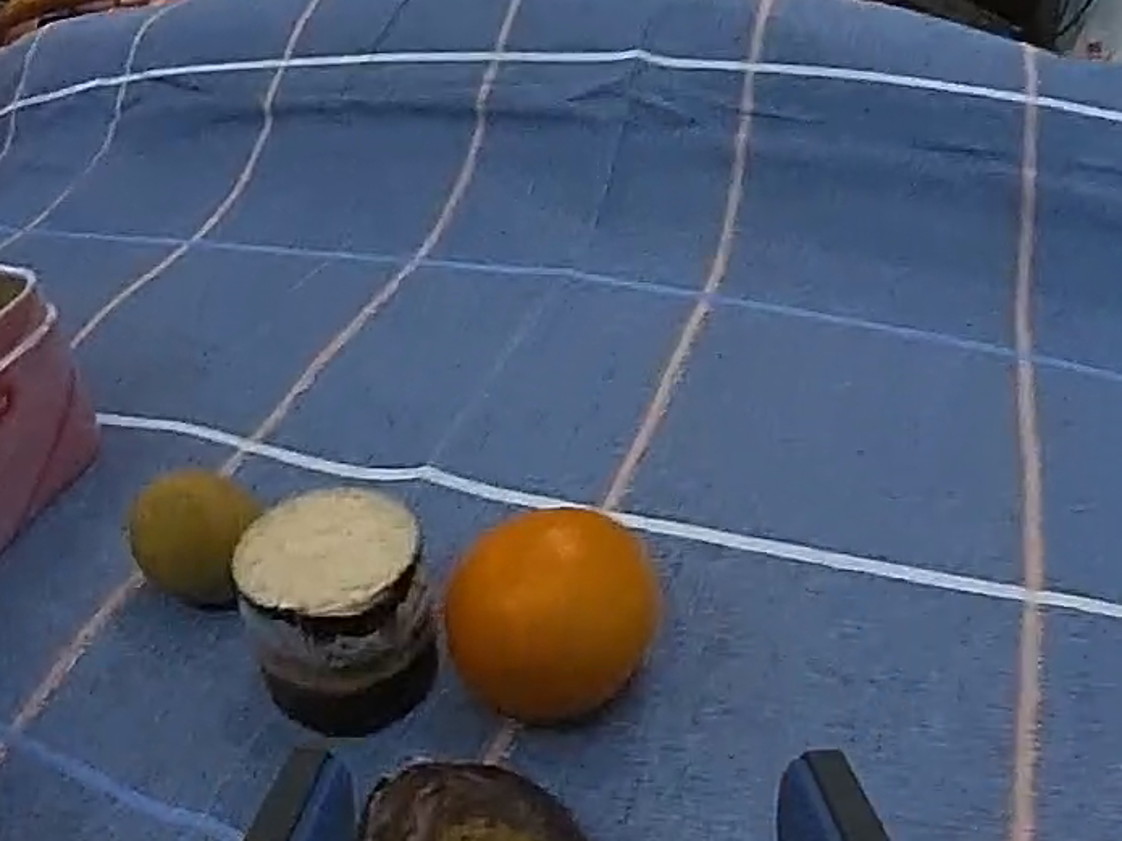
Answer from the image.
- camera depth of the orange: 0.16 meters
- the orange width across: 0.04 meters
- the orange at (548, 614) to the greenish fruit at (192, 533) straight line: 0.07 meters
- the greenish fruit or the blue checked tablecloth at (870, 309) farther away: the blue checked tablecloth
